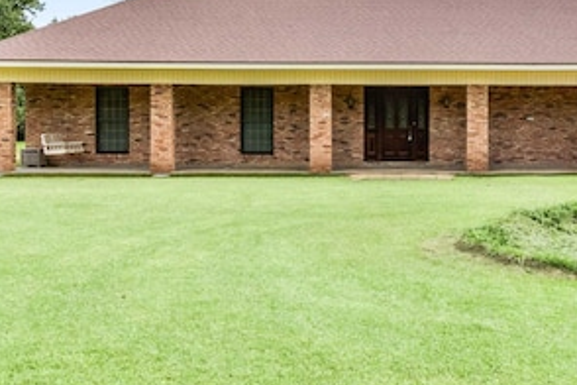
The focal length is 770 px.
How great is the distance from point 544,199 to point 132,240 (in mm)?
7267

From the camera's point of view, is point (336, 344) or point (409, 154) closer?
point (336, 344)

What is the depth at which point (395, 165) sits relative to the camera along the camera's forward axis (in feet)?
67.0

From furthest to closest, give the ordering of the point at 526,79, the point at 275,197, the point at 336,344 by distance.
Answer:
the point at 526,79, the point at 275,197, the point at 336,344

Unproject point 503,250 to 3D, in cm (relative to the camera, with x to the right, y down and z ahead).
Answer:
(221, 60, 771)

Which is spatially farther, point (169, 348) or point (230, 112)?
point (230, 112)

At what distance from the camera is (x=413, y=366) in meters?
4.58

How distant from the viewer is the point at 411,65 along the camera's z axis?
1877 centimetres

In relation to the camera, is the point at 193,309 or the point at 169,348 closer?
the point at 169,348

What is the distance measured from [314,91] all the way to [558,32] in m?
7.03

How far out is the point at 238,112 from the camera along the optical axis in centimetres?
2152

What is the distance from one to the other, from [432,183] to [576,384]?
492 inches

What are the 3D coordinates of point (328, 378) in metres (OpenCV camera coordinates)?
(0.24, 1.06, 4.47)

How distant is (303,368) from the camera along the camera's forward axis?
15.3 ft

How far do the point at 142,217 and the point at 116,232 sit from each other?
4.94ft

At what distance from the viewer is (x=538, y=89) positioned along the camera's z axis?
20.5 meters

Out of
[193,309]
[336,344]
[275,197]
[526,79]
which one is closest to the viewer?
[336,344]

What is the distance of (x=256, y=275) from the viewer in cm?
728

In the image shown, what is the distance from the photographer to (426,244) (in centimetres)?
861

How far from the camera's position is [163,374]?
471 centimetres

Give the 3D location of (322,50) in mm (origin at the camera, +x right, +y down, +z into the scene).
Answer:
(899, -3687, 19764)

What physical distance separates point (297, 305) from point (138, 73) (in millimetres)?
14844

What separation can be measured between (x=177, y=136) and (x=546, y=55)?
33.4 ft
